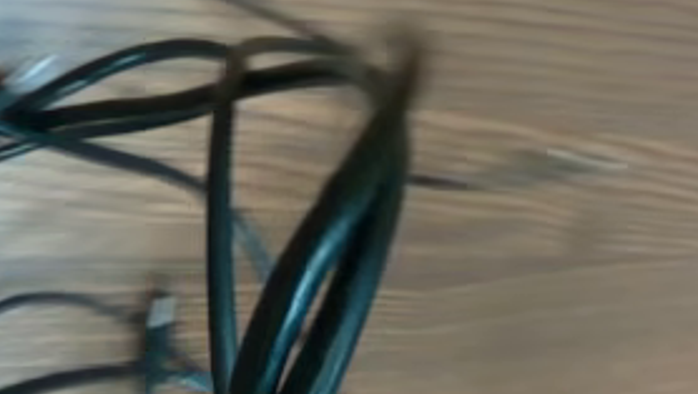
From the lens, the surface at (402, 84) is about 40.0 cm away.
Straight-line distance, the surface at (402, 84) to the surface at (536, 352): 19.6 cm.
Measured point to point, the surface at (6, 176) and the surface at (616, 355) are 41.6 cm apart.
The scene depth at the surface at (6, 176) is 28.3 cm.
From where the picture was taken, the surface at (616, 355) is about 55.4 cm away.
From the lens, the surface at (651, 277) is about 56.8 cm away.
The estimated depth of the surface at (16, 58) from the camera is 28.1 cm.
